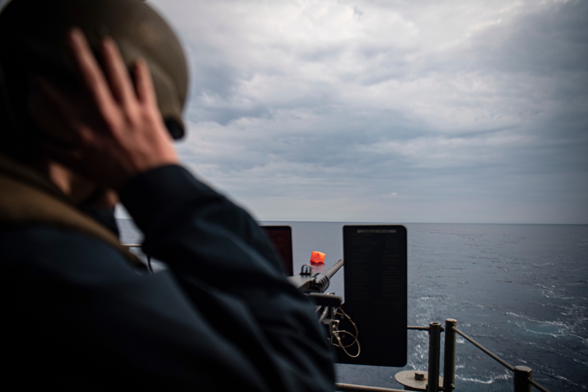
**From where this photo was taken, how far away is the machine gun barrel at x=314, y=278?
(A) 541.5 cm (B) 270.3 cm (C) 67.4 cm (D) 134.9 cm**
B

